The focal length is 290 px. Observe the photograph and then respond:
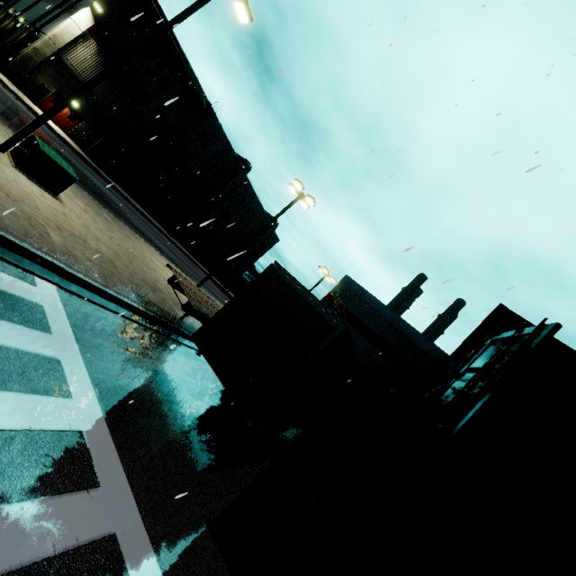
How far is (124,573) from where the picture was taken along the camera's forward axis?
10.1 ft

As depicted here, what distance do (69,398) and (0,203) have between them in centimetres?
526

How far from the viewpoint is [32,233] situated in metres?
6.68

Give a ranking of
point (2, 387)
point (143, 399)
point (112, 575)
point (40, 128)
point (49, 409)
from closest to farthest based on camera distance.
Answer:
point (112, 575) → point (2, 387) → point (49, 409) → point (143, 399) → point (40, 128)

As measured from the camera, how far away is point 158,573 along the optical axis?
3.39 meters

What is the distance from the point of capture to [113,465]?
4.02 meters

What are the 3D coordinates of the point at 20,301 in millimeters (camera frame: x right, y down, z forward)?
(-4656, 227, 5008)

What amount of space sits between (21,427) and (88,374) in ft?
5.58

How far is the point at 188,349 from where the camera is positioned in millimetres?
10578

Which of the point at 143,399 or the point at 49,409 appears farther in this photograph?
the point at 143,399

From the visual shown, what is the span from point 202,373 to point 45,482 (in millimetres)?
6797

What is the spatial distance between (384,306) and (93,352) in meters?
23.5

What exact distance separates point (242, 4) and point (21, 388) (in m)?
13.7

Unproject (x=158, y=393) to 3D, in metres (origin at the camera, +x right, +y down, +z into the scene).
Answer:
(-2.92, 2.39, 6.50)

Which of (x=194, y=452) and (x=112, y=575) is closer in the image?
(x=112, y=575)

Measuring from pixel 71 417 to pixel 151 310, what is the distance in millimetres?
5681

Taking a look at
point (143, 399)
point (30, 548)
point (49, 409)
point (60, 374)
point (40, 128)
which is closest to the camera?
point (30, 548)

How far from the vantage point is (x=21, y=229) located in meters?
6.38

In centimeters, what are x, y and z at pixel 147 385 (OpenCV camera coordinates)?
(-311, 215, 636)

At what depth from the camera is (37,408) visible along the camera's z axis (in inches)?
146

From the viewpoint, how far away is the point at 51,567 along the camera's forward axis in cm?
263

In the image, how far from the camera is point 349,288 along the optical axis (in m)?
27.3
